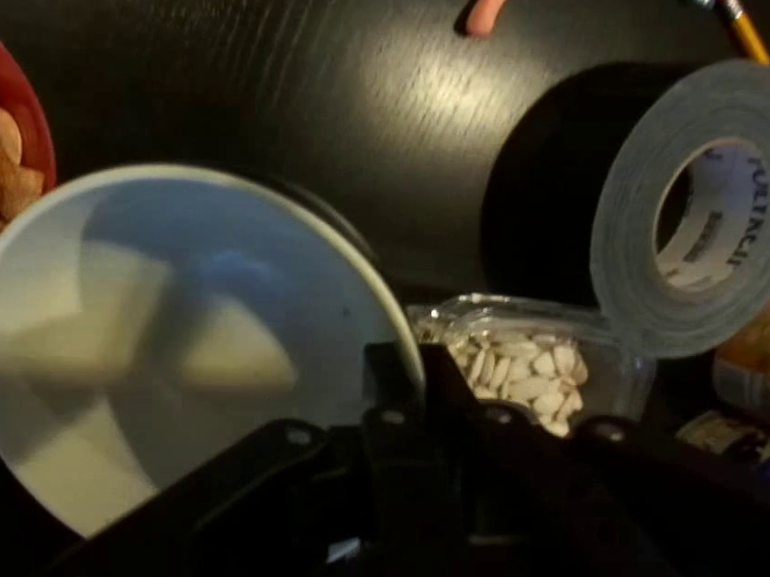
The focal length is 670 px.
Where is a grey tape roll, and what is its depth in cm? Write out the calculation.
Location: (645, 136)
Edge pixels: (603, 312), (708, 66)
Size in the image = sqrt((708 - 603)^2 + (312 - 66)^2) = 267 px
Real size: about 12.7 cm
Distance from the camera = focal length * real size / size in the image = 670 * 12.7 / 267 = 31.9 cm
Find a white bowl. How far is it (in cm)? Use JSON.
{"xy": [180, 307], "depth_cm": 19.8}
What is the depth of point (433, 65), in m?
0.32
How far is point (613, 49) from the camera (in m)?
0.36
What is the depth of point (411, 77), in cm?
32.2
